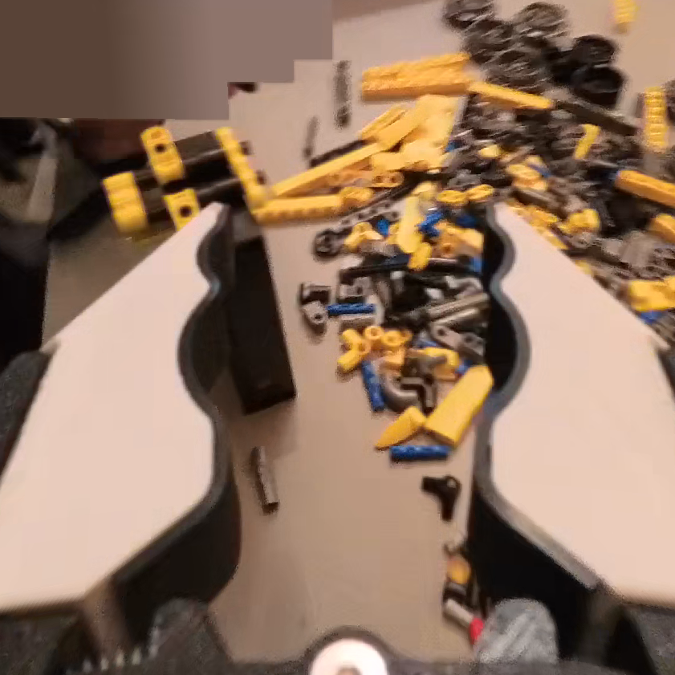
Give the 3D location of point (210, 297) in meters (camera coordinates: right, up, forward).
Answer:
(-0.020, 0.007, 0.104)

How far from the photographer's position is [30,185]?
0.36 m

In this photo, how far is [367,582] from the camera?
244 mm

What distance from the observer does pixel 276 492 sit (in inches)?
10.40

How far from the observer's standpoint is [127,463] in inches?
3.08

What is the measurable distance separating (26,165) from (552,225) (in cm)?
29.5

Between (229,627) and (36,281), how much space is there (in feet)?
0.68

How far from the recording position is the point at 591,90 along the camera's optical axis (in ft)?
1.20

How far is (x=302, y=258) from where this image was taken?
331 mm

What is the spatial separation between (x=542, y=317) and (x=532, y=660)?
0.05 meters

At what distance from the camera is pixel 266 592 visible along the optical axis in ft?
0.80

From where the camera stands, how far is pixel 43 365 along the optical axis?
0.303ft

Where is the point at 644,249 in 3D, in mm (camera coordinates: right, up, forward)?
(157, 46, 320)

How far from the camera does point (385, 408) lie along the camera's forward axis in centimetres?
28.2

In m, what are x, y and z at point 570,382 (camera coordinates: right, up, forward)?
(0.032, -0.006, 0.087)
